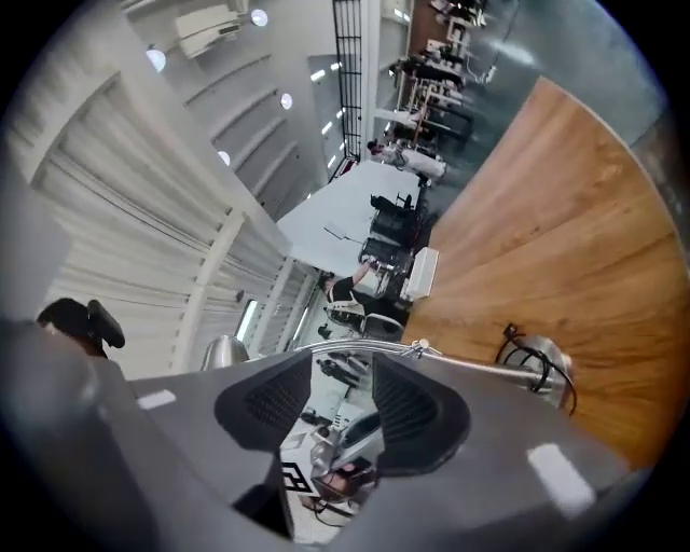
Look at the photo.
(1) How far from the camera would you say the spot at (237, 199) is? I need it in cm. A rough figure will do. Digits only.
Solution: 160
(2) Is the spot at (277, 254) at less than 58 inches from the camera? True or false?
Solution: false
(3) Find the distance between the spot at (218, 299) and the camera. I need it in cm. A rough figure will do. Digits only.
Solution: 213
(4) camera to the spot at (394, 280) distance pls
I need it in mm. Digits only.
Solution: 1582
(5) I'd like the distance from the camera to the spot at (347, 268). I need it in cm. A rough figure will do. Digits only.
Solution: 313
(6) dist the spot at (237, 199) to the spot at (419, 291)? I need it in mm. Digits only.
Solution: 2033
